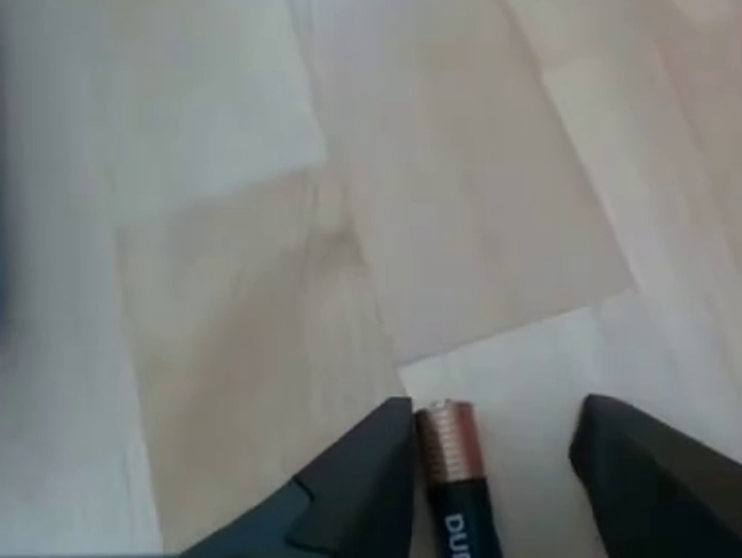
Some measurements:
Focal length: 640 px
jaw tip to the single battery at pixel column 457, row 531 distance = 2.6 cm
